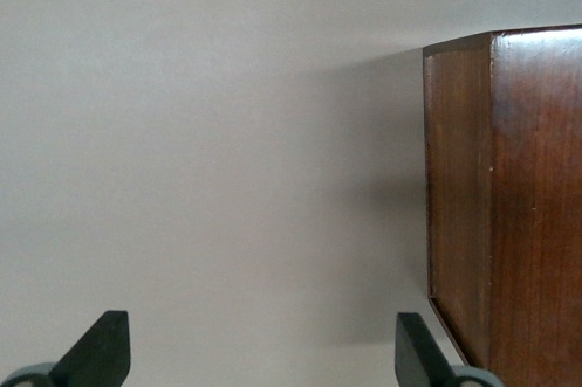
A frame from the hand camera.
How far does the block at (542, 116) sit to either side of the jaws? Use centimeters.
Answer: 22.0cm right
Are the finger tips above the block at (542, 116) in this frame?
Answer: no
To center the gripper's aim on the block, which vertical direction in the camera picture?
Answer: up
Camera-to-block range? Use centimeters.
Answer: 37.6cm
